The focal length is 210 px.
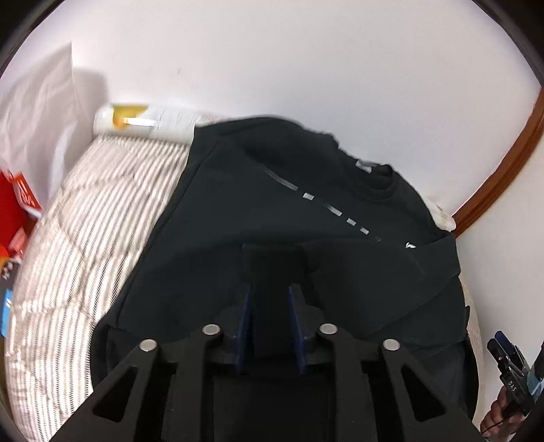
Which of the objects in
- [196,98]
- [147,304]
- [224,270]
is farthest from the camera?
[196,98]

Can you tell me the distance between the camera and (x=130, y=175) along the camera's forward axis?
0.663ft

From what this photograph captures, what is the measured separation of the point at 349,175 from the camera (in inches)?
12.06

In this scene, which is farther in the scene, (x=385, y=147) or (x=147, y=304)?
(x=385, y=147)

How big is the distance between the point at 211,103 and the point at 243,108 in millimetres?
50

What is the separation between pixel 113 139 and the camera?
21.9 centimetres

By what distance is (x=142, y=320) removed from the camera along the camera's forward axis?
114 mm

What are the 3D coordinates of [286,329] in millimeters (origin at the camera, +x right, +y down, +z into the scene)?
(13, 69, 140)

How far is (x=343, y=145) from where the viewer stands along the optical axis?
0.339 metres

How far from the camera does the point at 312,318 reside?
0.286 ft

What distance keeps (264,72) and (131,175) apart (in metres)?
0.226

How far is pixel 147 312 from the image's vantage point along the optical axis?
0.388 feet

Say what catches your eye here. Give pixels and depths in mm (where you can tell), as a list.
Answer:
- red bag (9, 210)
- ribbed sleeve cuff (272, 265): 170 mm
- striped mattress (85, 237)
- black sweatshirt (272, 203): 227 mm

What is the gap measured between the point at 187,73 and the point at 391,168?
15.68 inches

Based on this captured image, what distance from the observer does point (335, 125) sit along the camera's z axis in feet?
1.012

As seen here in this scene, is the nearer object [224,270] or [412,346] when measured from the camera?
[224,270]

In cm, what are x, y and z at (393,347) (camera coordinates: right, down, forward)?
(4.9, 4.5, 6.3)

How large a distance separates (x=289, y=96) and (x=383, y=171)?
0.223 meters
